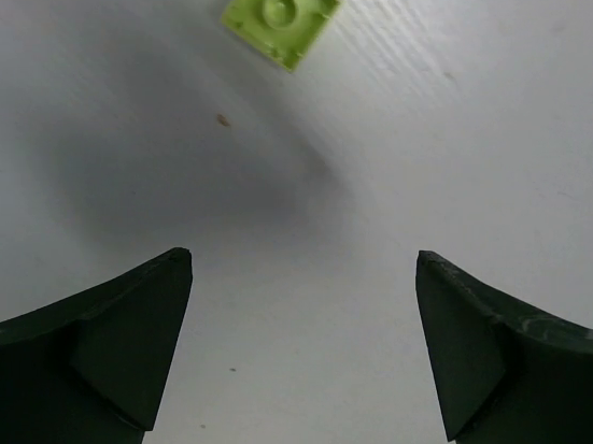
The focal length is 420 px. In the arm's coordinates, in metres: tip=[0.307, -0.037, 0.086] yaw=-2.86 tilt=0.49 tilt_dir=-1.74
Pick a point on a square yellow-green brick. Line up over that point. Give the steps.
Square yellow-green brick: pixel (280, 8)
Where the gripper would land: (275, 187)
Offset right in the image ≈ 0.003 m
Offset up in the image ≈ 0.080 m
Image right, in the arm's axes = (cos(yaw), sin(yaw)) = (cos(-2.86), sin(-2.86)) = (-0.961, -0.278)
Image up, in the arm's axes = (-sin(yaw), cos(yaw)) = (0.278, -0.961)
Move = offset right · image right + offset up · image up = 0.003 · (-0.961, -0.278) + 0.080 · (0.278, -0.961) = (0.019, -0.078) m
New position = tip + move = (0.307, -0.037) + (0.019, -0.078) = (0.326, -0.115) m
Length of the move = √(0.019² + (-0.078)²) = 0.080 m
Lined up to begin with (within 0.02 m)? 0.080 ≥ 0.02, so no
